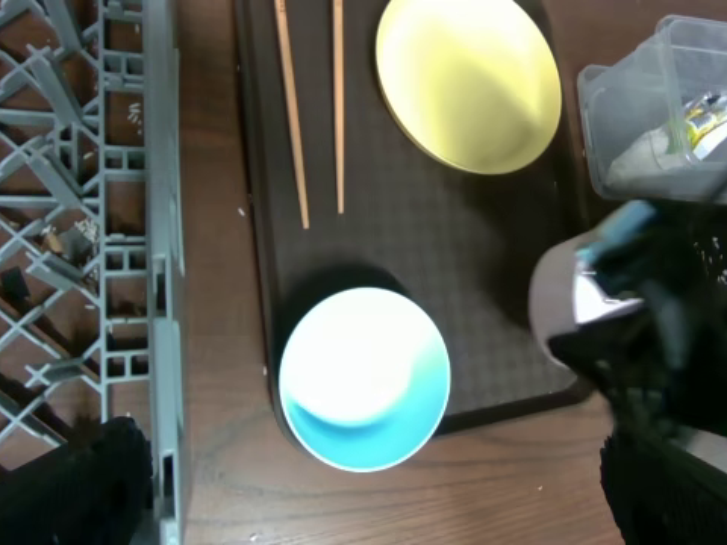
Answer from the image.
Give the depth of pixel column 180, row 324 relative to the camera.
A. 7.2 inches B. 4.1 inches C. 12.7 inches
C. 12.7 inches
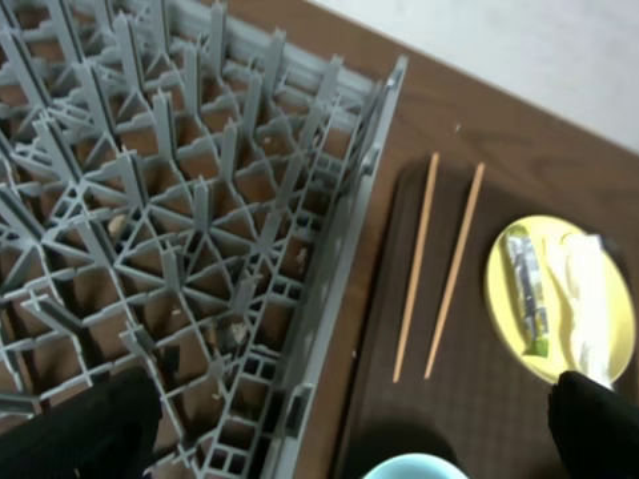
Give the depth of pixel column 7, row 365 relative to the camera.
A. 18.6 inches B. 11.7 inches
B. 11.7 inches
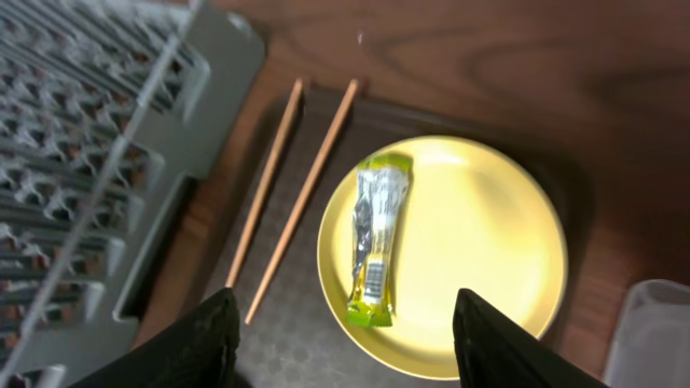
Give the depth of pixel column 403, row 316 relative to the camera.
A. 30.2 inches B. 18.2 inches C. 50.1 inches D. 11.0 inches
D. 11.0 inches
